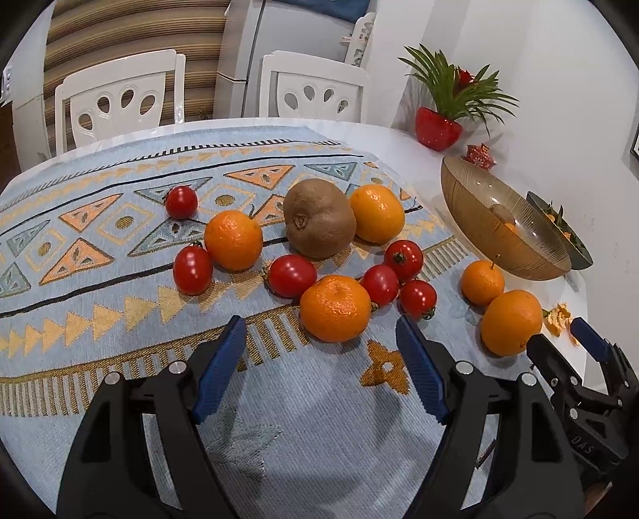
Of pixel (348, 94) and pixel (364, 333), nearest the camera position is pixel (364, 333).
The direct distance between pixel (143, 305) and pixel (418, 86) works out to 89.0 centimeters.
From the lens, pixel (143, 305) is about 12.8 centimeters away.
